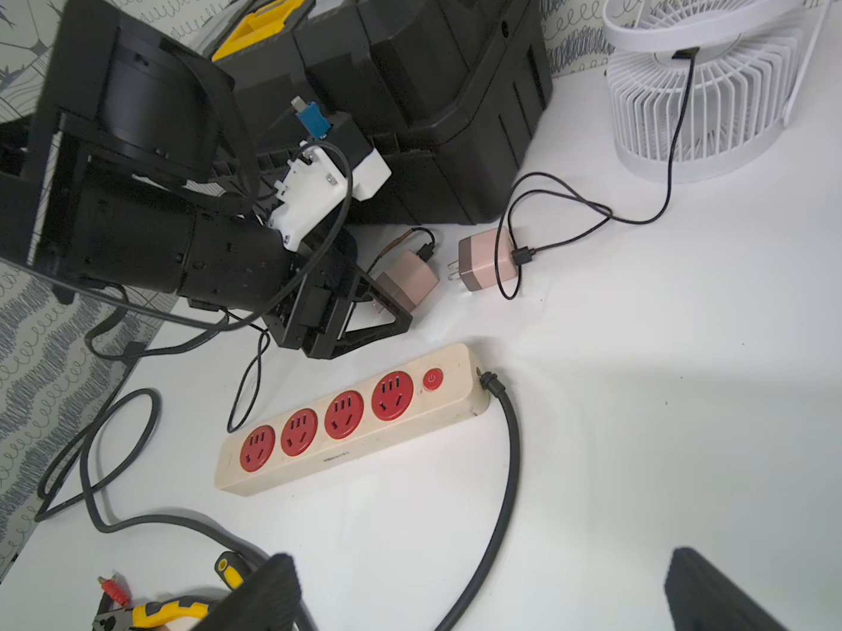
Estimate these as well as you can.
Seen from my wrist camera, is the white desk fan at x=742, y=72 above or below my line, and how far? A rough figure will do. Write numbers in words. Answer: Five inches up
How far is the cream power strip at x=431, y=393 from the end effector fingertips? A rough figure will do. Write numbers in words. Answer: Eight inches
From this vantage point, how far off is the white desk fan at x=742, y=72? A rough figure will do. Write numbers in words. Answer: Ten inches
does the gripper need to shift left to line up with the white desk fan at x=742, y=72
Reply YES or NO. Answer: NO
